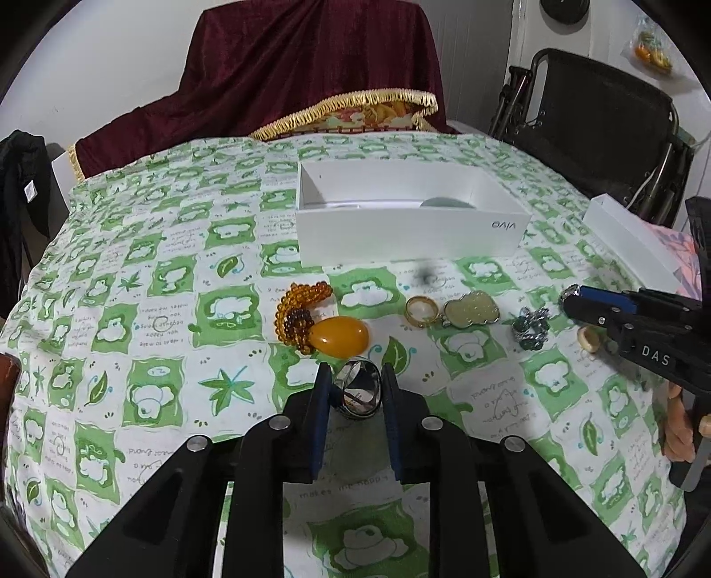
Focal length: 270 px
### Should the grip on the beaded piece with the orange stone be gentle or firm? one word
Gentle

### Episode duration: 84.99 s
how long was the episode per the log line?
The episode lasted 84.99 s.

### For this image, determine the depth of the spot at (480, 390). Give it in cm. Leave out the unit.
13.3

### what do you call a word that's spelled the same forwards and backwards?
It's called a palindrome.

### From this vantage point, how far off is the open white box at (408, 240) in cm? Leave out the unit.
18.8

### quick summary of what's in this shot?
A black gripper holds a small shiny piece over a table with a green and white patterned cloth, where jewelry-like items and a white box are laid out and a second gripper reaches in from the right.

